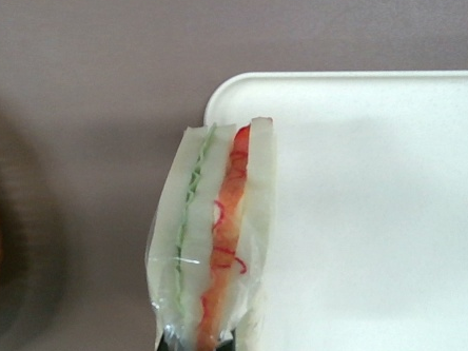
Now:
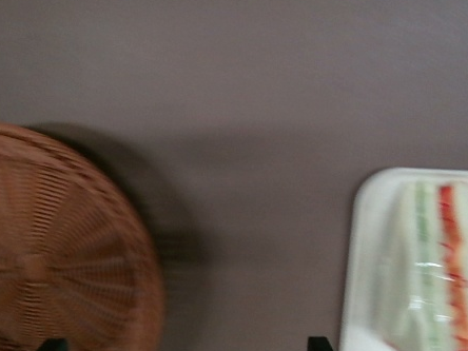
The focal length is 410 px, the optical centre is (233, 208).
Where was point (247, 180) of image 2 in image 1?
[87, 101]
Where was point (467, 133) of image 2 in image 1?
[326, 25]
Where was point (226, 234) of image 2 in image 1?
[74, 168]
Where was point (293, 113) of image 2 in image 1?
[126, 12]
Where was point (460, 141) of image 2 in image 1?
[319, 36]
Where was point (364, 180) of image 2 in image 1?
[216, 92]
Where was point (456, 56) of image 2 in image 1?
out of view
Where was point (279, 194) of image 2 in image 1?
[125, 115]
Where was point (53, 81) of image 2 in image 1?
out of view
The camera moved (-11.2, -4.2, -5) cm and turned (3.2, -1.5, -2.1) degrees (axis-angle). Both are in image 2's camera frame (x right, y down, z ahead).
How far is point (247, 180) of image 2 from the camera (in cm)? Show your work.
Match in image 1: (87, 101)
Lens distortion: small
Without the rotation = (87, 101) rotated by (-3.2, 1.5, 2.1) degrees = (104, 121)
Disparity in x = 104 − 247 = -143 px
Pixels from centre = 104 − 233 = -129 px
Depth = (focal length × move right − pixels from centre × move ahead) / disparity = (410 × (-11.2) − (-129) × (-5)) / (-143) = (-4592 − 645) / (-143) = -5237 / (-143) = 36.6 cm
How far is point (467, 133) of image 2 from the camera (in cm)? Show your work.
Match in image 1: (326, 25)
Lens distortion: small
Without the rotation = (326, 25) rotated by (-3.2, 1.5, 2.1) degrees = (341, 54)
Disparity in x = 341 − 467 = -126 px
Pixels from centre = 341 − 233 = 108 px
Depth = (focal length × move right − pixels from centre × move ahead) / disparity = (410 × (-11.2) − 108 × (-5)) / (-126) = (-4592 − (-540)) / (-126) = -4052 / (-126) = 32.2 cm
